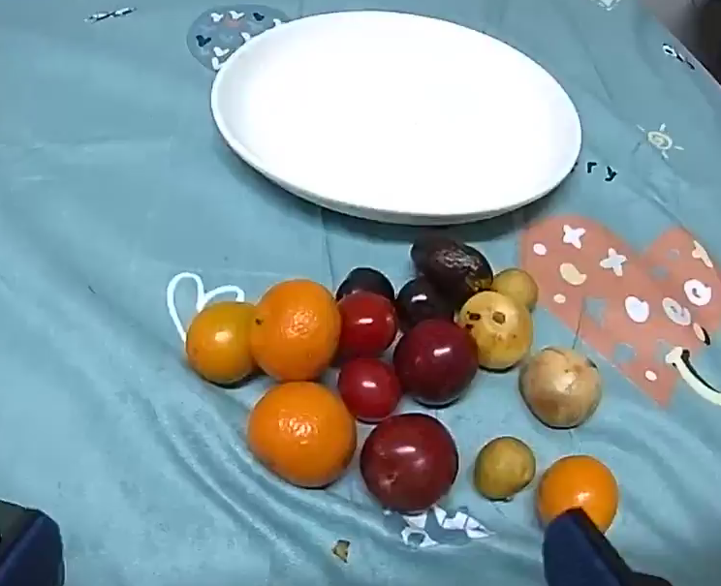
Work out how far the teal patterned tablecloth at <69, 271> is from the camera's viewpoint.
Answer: 0.312 meters
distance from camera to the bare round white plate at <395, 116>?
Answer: 0.421 meters
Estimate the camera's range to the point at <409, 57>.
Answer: 0.467 meters
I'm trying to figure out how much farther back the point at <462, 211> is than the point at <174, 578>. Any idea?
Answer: 0.101 meters
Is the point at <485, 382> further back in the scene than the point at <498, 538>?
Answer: yep
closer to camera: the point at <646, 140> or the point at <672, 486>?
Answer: the point at <672, 486>
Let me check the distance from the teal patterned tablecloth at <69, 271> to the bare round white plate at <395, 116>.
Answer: 0.249 meters
